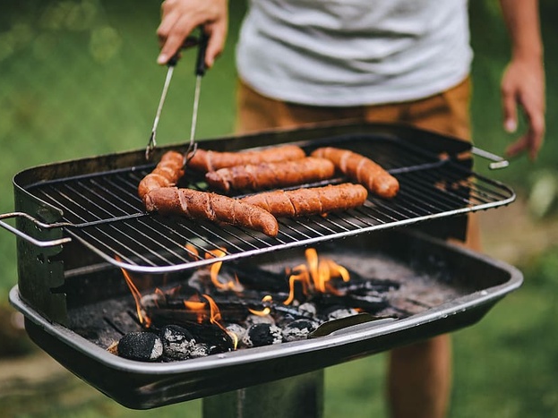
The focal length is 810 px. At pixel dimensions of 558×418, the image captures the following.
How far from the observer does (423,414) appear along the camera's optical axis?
3.42 m

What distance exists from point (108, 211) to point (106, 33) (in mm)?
5565

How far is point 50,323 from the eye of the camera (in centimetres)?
208

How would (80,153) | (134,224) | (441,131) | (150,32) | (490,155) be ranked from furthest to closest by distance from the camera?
(150,32) > (80,153) > (441,131) > (490,155) > (134,224)

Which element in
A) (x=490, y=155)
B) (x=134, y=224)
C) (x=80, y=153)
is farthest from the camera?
(x=80, y=153)

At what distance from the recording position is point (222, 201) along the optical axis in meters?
2.22

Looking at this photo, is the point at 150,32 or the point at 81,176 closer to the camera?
the point at 81,176

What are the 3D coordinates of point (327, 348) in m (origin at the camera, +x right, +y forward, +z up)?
(0.12, 2.08, -0.36)

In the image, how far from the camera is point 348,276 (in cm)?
280

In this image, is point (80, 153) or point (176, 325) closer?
point (176, 325)

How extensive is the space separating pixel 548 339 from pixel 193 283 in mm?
3012

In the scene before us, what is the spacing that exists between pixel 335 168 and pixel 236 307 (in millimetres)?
607

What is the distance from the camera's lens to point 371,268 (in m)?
2.98

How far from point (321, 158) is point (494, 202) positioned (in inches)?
23.1

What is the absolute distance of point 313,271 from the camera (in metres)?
2.76

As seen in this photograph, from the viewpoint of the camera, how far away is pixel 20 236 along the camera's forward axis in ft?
6.82

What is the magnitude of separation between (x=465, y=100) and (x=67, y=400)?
2517mm

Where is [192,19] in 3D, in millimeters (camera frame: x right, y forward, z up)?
(-278, 2593, 608)

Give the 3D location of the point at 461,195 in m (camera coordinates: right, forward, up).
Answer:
(0.59, 2.63, 0.04)

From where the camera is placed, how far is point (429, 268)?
9.48 feet

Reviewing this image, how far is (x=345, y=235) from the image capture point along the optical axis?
2.11 m

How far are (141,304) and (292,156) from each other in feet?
2.27

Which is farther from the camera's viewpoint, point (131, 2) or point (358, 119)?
point (131, 2)
